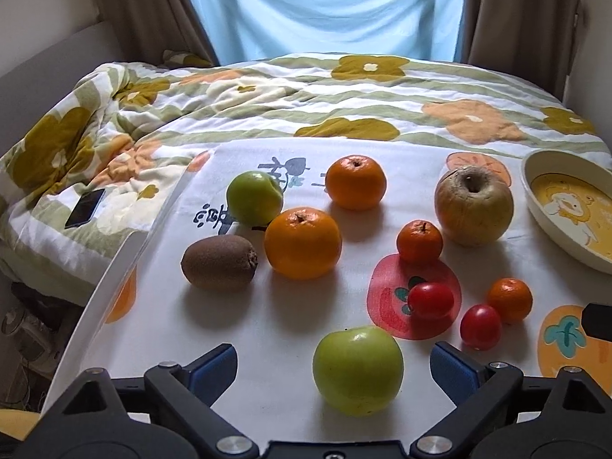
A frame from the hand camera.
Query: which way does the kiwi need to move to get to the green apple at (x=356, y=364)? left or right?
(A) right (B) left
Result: (A) right
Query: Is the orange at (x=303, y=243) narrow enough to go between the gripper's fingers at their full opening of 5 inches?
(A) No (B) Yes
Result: (B) Yes
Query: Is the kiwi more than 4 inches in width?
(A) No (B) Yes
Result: (A) No
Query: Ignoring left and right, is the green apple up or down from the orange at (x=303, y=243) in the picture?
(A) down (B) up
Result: (A) down
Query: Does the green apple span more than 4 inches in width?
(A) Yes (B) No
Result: (B) No
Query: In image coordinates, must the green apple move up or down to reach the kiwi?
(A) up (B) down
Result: (A) up
